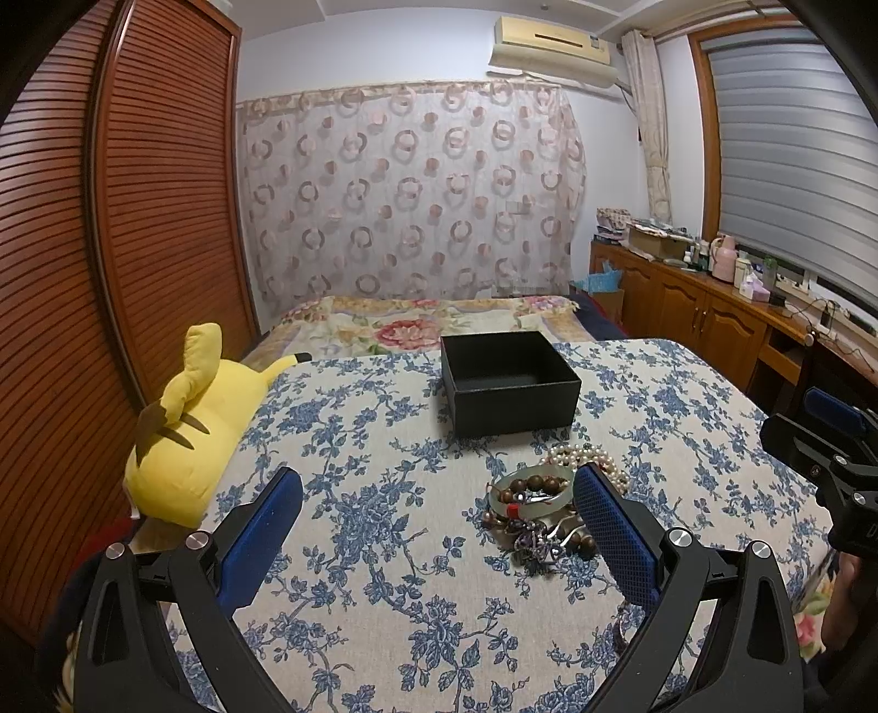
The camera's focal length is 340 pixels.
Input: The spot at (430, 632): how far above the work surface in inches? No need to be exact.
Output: It's 0 inches up.
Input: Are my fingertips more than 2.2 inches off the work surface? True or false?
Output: true
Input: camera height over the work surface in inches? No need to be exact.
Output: It's 9 inches up.
